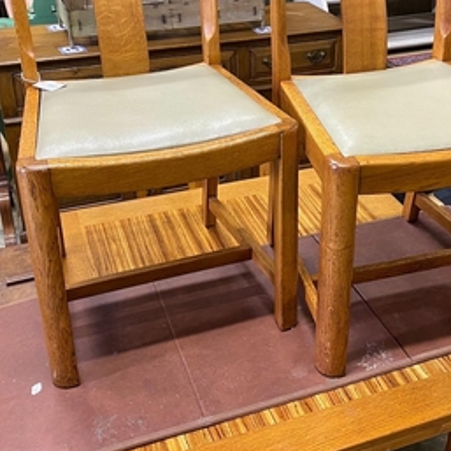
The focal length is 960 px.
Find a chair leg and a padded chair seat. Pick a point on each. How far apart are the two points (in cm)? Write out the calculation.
Chair leg: at (336, 265), depth ≈ 196.8 cm
Padded chair seat: at (416, 109), depth ≈ 208.0 cm
Gap in the image plane ≈ 37.4 cm
Depth gap = 208.0 − 196.8 = 11.2 cm
Distance = √(gap in the image plane² + depth gap²) = √(37.4² + 11.2²) = 39.0 cm
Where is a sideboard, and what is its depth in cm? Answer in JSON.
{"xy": [164, 53], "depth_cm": 314.1}
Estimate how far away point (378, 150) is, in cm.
195.1
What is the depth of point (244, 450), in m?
1.901
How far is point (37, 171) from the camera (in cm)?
186.2
